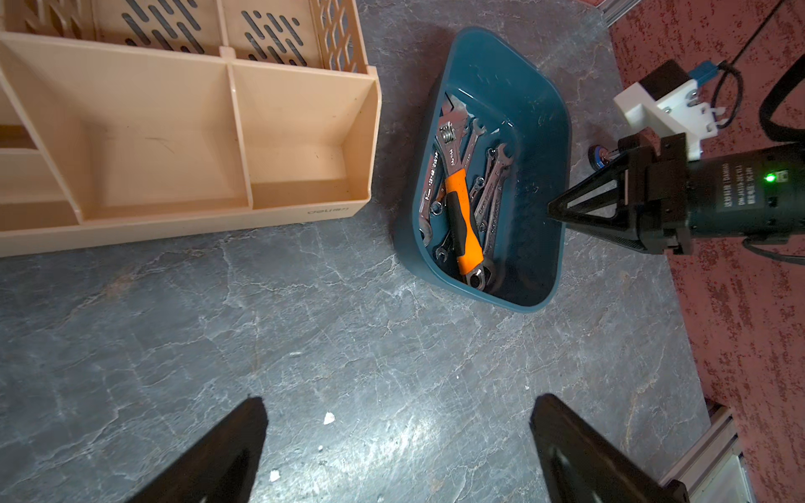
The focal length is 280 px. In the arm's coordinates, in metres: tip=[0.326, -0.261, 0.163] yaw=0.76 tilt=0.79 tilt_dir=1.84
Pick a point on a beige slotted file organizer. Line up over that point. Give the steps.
Beige slotted file organizer: at (194, 137)
Where the gripper would land: (319, 353)
Offset right in the image ≈ -0.094 m
Offset up in the image ≈ 0.136 m
Image right, in the arm's axes = (cos(yaw), sin(yaw)) = (cos(0.76), sin(0.76)) = (0.725, 0.689)
Image up, in the arm's axes = (-sin(yaw), cos(yaw)) = (-0.689, 0.725)
Move = offset right × image right + offset up × image up = -0.094 × (0.725, 0.689) + 0.136 × (-0.689, 0.725) = (-0.162, 0.034) m
New position = tip + move = (0.326, -0.261) + (-0.162, 0.034) = (0.164, -0.227) m
Distance to move = √((-0.162)² + 0.034²) = 0.166 m
Lined up to begin with (within 0.02 m)? 0.166 ≥ 0.02, so no
